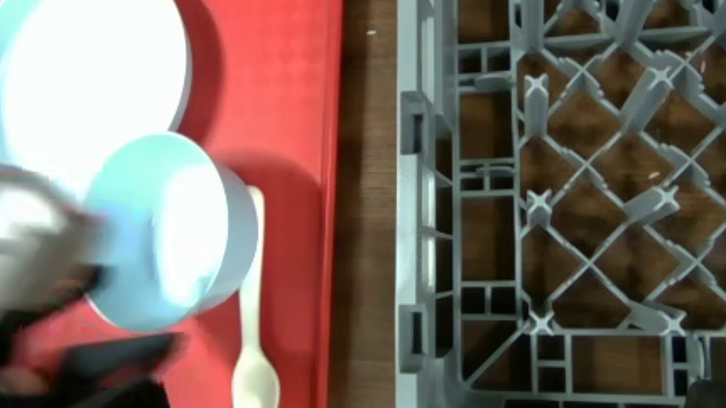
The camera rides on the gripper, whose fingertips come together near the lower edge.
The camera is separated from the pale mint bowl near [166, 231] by 37.3 cm.
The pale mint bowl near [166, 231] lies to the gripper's left.
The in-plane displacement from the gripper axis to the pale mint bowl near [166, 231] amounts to 17.6 cm to the left and 10.0 cm down.
